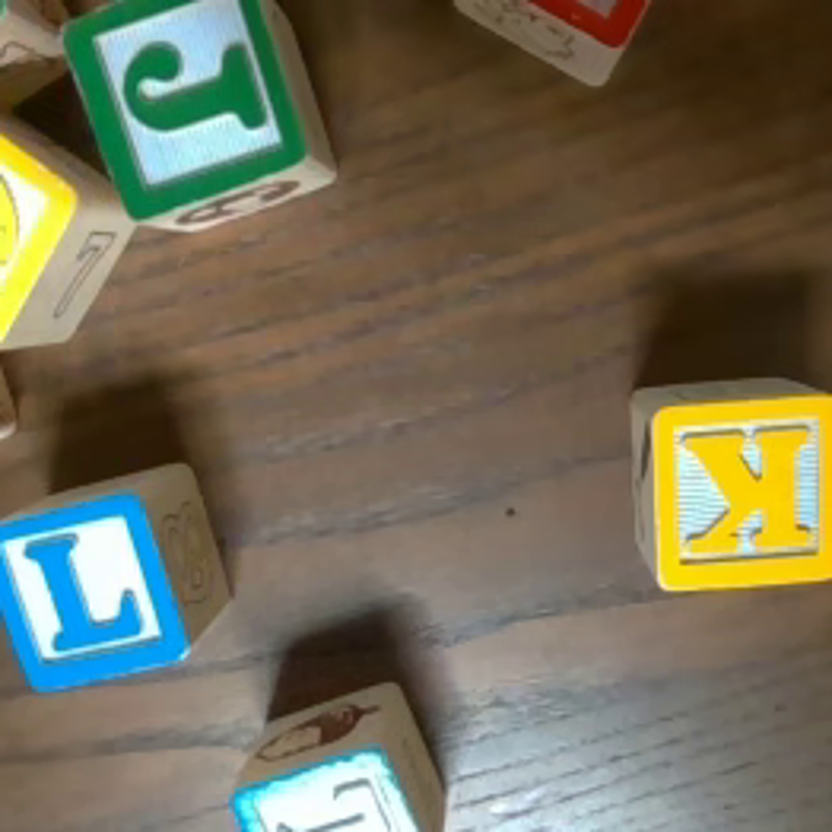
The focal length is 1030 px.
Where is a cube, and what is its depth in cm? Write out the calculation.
Position in the image: (735, 439)
Opposite edges: (738, 382), (738, 585)
Size in pixels = 585 − 382 = 203 px
Physical size ≈ 3.3 cm
Depth = focal length × physical size / size in pixels = 1030 × 3.3 / 203 = 16.7 cm
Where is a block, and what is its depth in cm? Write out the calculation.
Position in the image: (192, 68)
Opposite edges: (100, 136), (302, 69)
Size in pixels = √((302 − 100)² + (136 − 69)²) = 213 px
Physical size ≈ 3.2 cm
Depth = focal length × physical size / size in pixels = 1030 × 3.2 / 213 = 15.5 cm
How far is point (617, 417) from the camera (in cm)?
19.2
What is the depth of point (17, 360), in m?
0.194
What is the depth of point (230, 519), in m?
0.200
